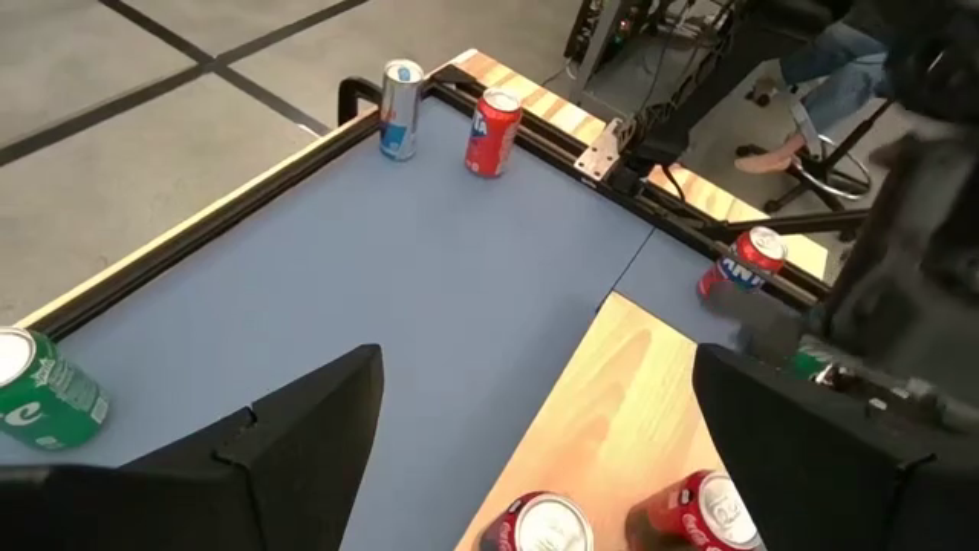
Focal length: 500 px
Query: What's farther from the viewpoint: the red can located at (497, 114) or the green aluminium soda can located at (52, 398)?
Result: The red can.
